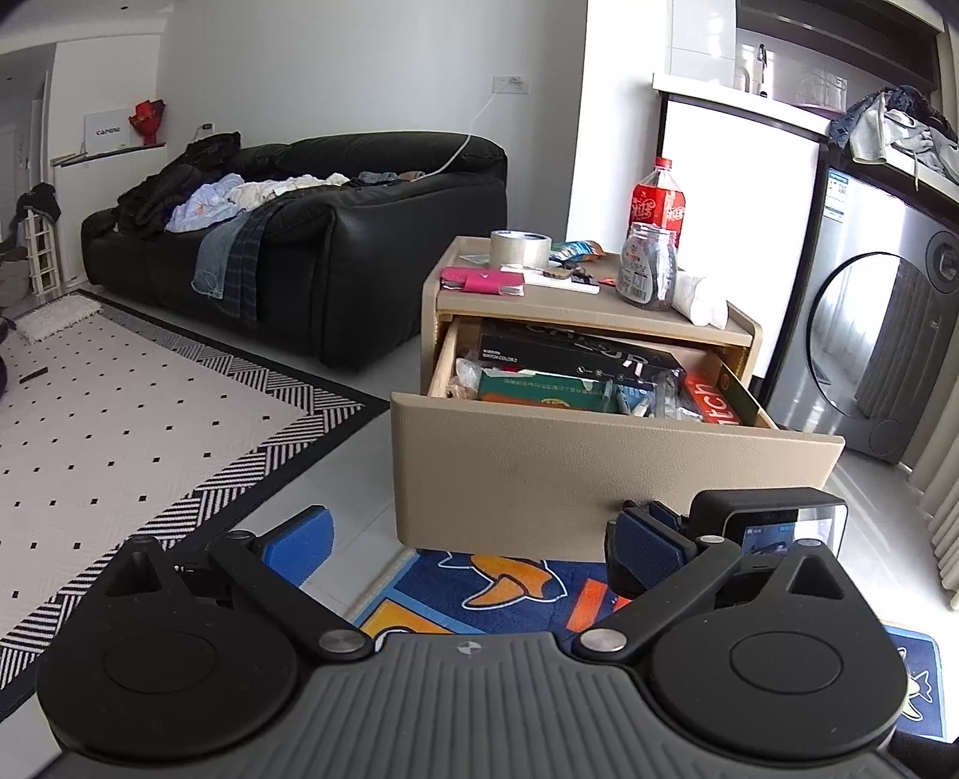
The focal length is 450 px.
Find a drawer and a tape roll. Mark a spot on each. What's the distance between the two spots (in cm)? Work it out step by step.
Drawer: pixel (504, 480), depth ≈ 34.6 cm
Tape roll: pixel (510, 247), depth ≈ 61.3 cm
Gap in the image plane ≈ 28.3 cm
Depth gap = 61.3 − 34.6 = 26.7 cm
Total distance = √(gap in the image plane² + depth gap²) = √(28.3² + 26.7²) = 38.9 cm
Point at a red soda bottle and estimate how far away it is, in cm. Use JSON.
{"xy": [657, 196], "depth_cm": 62.3}
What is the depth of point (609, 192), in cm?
124.8
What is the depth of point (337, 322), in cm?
112.6
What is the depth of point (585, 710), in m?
0.045
